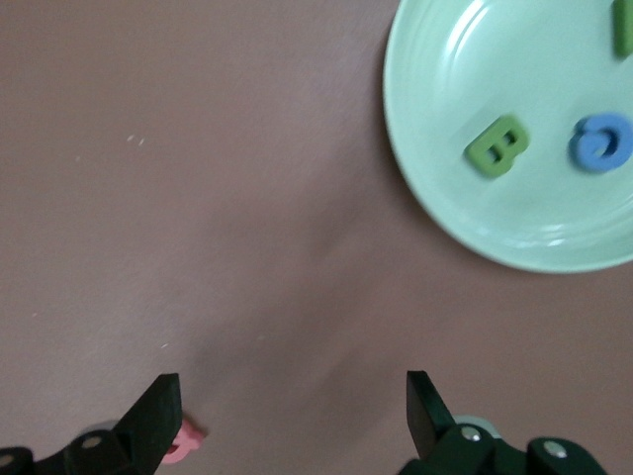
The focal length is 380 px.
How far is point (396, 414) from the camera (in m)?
0.254
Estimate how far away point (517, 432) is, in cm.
25.4
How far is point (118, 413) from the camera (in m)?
0.259
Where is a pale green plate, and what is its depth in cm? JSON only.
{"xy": [471, 61], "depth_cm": 21.0}
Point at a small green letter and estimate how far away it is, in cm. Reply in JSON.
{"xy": [493, 152], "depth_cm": 21.5}
